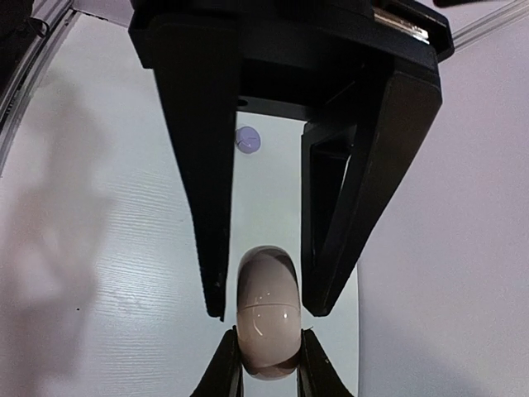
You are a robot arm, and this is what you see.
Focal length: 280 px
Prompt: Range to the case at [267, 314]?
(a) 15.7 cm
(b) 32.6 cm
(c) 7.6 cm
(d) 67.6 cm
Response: c

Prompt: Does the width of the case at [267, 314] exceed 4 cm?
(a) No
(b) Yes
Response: a

